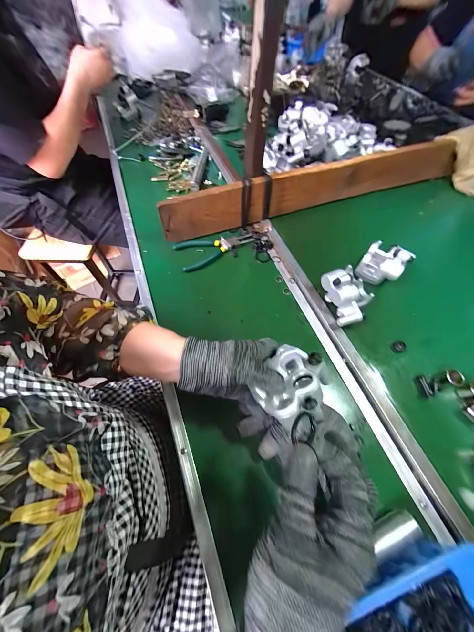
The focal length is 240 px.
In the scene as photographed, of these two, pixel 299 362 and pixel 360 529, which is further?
pixel 299 362

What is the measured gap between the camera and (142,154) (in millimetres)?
661

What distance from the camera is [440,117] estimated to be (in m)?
0.82

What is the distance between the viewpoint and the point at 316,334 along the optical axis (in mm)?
425

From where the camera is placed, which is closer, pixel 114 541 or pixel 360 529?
pixel 360 529

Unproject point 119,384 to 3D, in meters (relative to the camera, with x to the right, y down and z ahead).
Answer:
(-0.225, 0.133, 0.460)

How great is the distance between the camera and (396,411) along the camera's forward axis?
13.69 inches

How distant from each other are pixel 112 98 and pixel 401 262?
0.96 metres

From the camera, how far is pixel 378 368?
382 mm

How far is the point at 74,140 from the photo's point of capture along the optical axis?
2.370 ft

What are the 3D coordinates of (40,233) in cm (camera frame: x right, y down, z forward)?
(-65.0, -27.4, 78.9)

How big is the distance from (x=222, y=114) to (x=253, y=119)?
1.700ft

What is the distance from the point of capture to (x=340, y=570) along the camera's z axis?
0.463ft

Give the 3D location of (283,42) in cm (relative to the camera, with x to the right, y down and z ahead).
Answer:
(21.4, -126.4, 110.3)

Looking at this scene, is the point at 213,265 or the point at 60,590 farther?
the point at 213,265

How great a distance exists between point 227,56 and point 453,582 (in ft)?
4.64

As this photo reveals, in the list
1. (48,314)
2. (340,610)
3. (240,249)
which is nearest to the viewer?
(340,610)

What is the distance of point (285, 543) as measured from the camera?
150 mm

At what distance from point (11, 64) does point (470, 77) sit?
1385 millimetres

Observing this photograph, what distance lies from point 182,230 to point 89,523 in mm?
442

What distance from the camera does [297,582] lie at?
0.455 ft

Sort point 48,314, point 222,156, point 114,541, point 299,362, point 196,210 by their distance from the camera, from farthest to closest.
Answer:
point 222,156
point 196,210
point 299,362
point 48,314
point 114,541

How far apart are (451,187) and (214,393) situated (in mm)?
831
